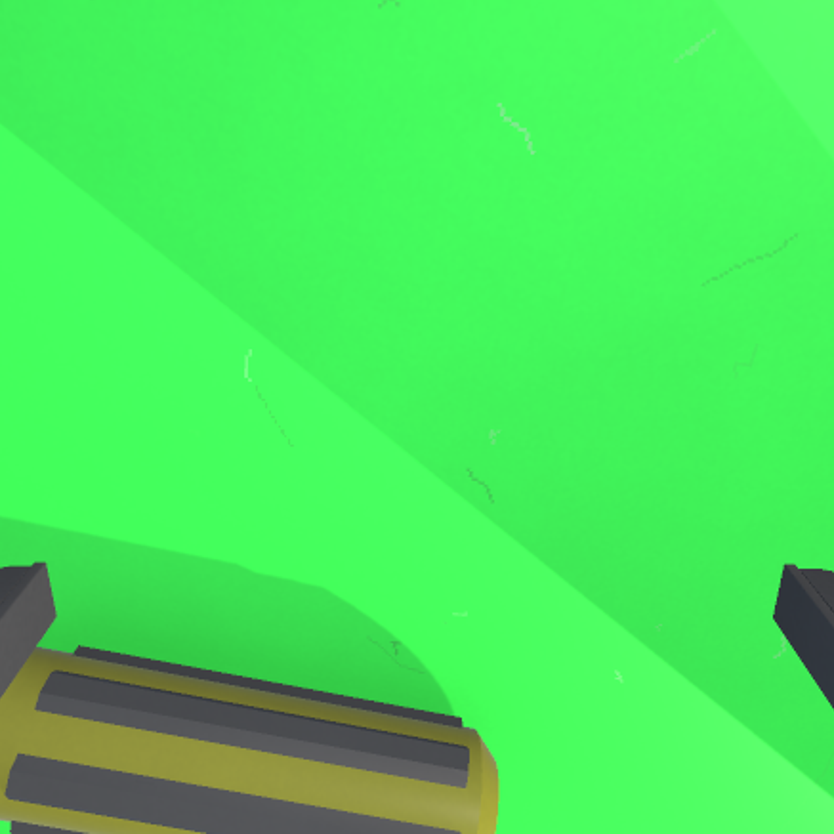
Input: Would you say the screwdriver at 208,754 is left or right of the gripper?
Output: Left.
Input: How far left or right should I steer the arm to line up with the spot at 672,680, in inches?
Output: Right: 1.4 inches.
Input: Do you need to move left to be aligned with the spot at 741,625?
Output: No.
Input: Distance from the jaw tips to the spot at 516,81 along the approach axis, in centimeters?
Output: 1.0 centimeters.
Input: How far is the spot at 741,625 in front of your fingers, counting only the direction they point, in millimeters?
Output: 13 millimeters.
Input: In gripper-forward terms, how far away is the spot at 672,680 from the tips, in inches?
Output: 0.5 inches.
